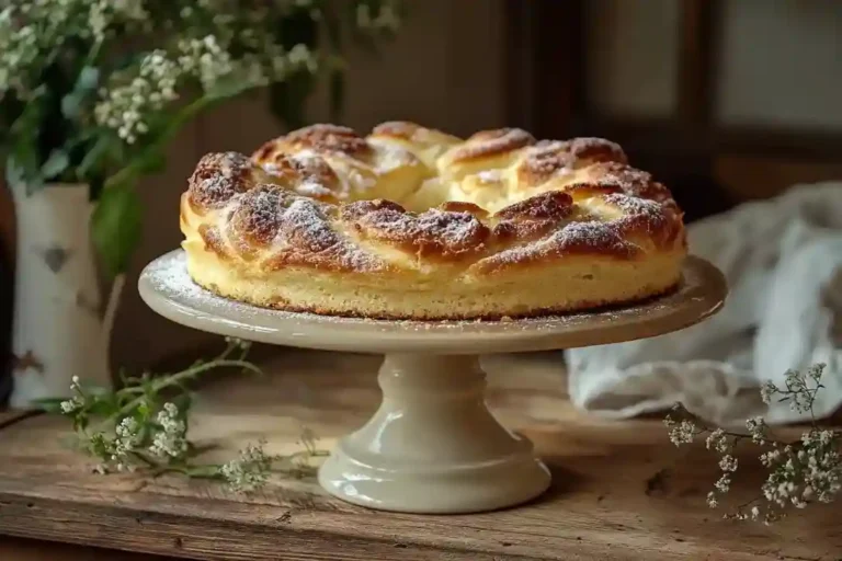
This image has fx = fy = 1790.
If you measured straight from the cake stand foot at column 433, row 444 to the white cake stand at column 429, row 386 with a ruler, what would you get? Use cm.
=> It comes to 3.1 cm.
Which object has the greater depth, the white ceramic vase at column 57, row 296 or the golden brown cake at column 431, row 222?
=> The white ceramic vase lies farther out.
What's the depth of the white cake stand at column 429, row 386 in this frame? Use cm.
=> It's about 94.3 cm away.
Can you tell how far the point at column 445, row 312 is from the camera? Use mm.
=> 859 mm.
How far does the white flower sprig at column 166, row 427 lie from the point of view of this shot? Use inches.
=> Roughly 37.4 in from the viewpoint.
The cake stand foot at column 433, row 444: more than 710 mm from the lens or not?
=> Yes.
